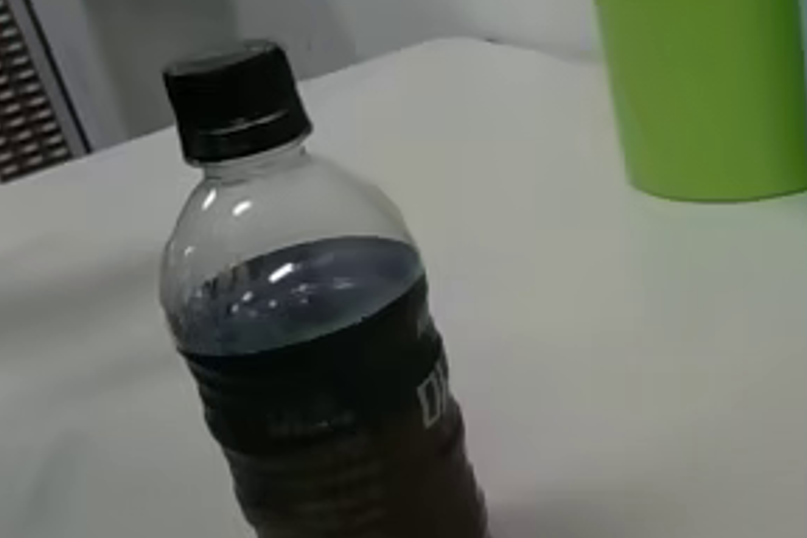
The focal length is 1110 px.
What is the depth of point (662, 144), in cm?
60.2
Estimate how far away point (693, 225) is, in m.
0.589
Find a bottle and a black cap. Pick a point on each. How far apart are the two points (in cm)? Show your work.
Bottle: at (306, 326), depth ≈ 26.9 cm
Black cap: at (242, 102), depth ≈ 25.6 cm
Difference in the image plane ≈ 5.3 cm
Depth difference = 26.9 - 25.6 = 1.3 cm
Total distance = sqrt(difference in the image plane^2 + depth difference^2) = sqrt(5.3^2 + 1.3^2) = 5.5 cm
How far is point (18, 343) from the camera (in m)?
0.613
